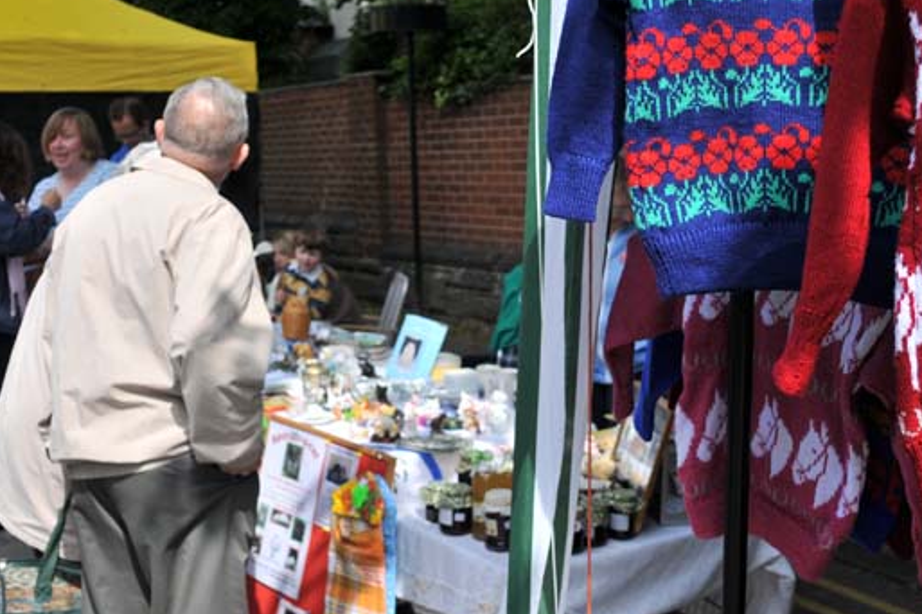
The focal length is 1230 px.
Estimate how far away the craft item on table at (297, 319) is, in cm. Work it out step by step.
Edges: (297, 295), (292, 344)
Real size ≈ 25.9 cm
Size in pixels = √((297 − 292)² + (344 − 295)²) = 49 px
Depth = focal length × real size ÷ size in pixels = 1230 × 25.9 ÷ 49 = 650.1 cm
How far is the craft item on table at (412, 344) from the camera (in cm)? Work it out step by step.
Edges: (429, 318), (402, 382)
Real size ≈ 32.9 cm
Size in pixels = √((429 − 402)² + (382 − 318)²) = 69 px
Depth = focal length × real size ÷ size in pixels = 1230 × 32.9 ÷ 69 = 586.5 cm
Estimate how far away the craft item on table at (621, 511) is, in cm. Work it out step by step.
Edges: (617, 483), (617, 538)
Real size ≈ 16.9 cm
Size in pixels = 538 − 483 = 55 px
Depth = focal length × real size ÷ size in pixels = 1230 × 16.9 ÷ 55 = 377.9 cm
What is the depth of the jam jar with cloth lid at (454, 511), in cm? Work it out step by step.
Edges: (454, 482), (456, 535)
Real size ≈ 16.7 cm
Size in pixels = √((456 − 454)² + (535 − 482)²) = 53 px
Depth = focal length × real size ÷ size in pixels = 1230 × 16.7 ÷ 53 = 387.6 cm
